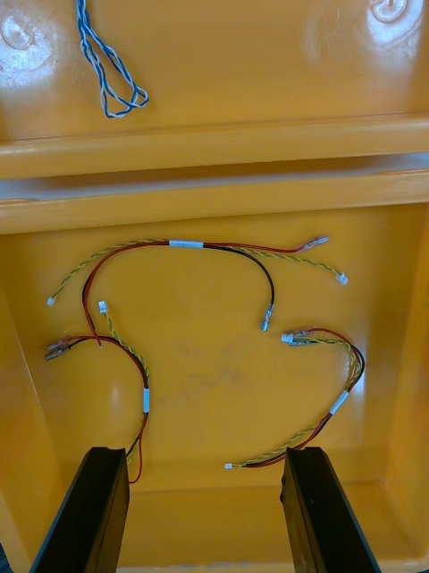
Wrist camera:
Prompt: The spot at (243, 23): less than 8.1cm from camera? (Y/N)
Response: N

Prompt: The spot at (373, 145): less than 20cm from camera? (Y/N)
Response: Y

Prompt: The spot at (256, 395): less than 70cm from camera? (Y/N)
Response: Y

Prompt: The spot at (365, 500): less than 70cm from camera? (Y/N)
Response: Y

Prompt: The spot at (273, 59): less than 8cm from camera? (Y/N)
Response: N

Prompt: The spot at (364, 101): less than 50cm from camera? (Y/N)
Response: Y

